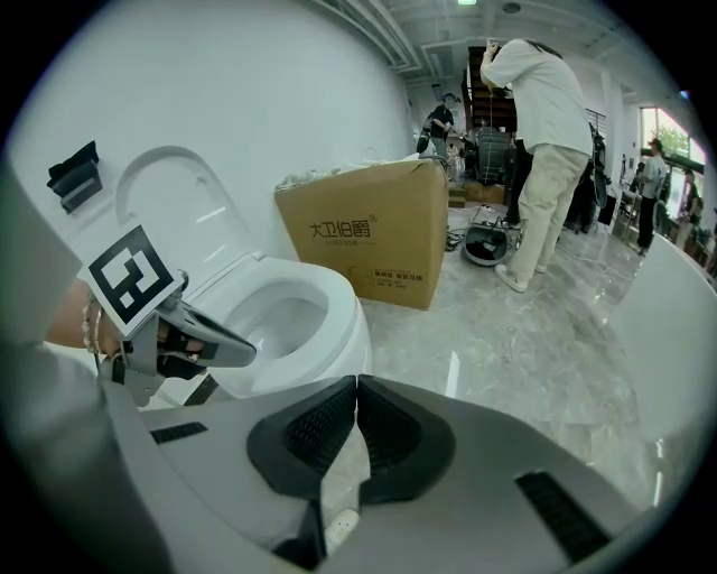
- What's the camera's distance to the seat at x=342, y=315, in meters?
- The camera is 0.280 m from the seat at x=342, y=315.
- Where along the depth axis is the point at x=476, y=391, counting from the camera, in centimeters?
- I'd say 48.6 cm.
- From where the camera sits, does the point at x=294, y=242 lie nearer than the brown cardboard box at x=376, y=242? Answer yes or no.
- No.
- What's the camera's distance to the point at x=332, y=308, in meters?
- Around 0.296 m.
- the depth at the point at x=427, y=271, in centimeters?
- About 68.4 cm.
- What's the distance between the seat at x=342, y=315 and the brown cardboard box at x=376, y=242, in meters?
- 0.499 m
